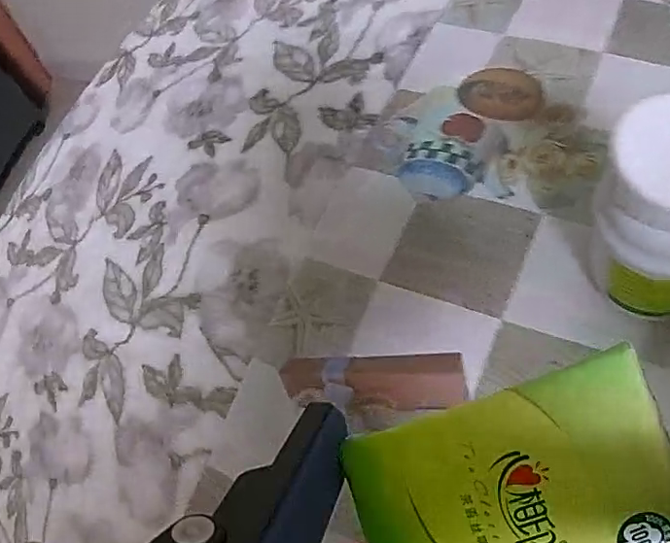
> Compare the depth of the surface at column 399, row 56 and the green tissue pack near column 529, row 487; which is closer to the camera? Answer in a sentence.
The green tissue pack near column 529, row 487 is closer.
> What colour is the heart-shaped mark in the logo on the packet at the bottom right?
Red
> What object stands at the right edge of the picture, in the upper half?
A plastic bottle or jar
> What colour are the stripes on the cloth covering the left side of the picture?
It has flowers and leaves, not stripes
